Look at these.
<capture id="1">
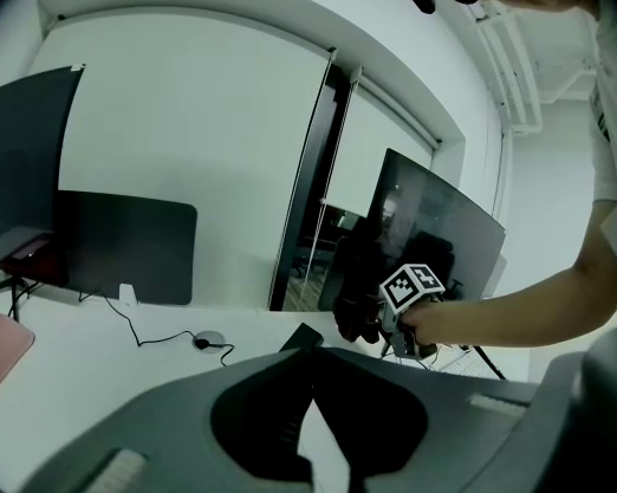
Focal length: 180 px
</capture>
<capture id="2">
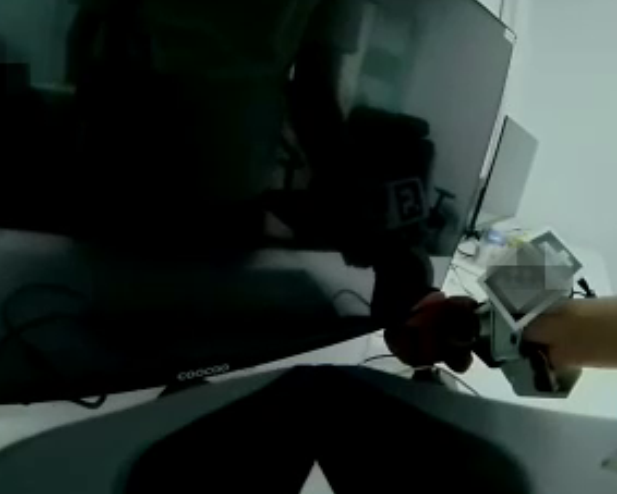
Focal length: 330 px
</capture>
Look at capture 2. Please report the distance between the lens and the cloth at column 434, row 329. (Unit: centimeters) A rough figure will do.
36
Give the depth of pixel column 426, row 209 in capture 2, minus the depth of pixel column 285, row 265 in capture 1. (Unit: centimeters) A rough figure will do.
-45
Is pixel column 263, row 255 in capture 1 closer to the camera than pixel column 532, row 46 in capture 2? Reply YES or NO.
YES
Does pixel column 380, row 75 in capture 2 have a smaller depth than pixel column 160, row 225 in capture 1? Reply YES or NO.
YES
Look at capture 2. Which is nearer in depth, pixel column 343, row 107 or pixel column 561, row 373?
pixel column 343, row 107
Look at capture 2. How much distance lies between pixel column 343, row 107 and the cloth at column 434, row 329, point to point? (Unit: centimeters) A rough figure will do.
27
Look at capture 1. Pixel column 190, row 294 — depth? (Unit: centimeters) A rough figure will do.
38
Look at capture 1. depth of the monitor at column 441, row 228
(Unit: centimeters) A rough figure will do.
40
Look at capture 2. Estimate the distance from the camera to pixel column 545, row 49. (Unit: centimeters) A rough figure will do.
134
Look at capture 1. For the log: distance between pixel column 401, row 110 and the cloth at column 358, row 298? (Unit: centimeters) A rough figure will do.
100
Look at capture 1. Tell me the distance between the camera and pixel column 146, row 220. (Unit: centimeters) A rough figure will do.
30
